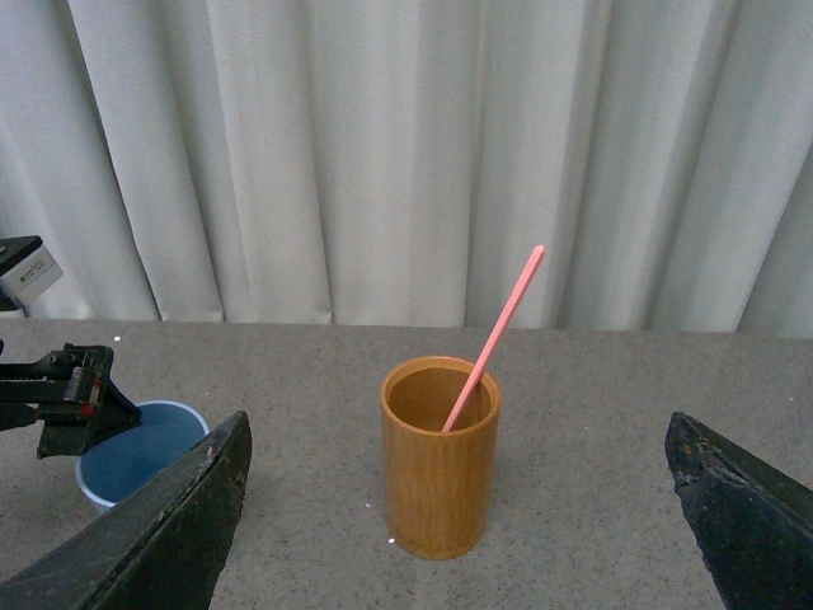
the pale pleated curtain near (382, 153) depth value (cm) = 54.7
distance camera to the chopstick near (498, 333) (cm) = 34.8
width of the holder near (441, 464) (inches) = 2.9
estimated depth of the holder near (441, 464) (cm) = 31.9
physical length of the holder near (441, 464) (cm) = 14.7
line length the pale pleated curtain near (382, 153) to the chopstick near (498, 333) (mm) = 287
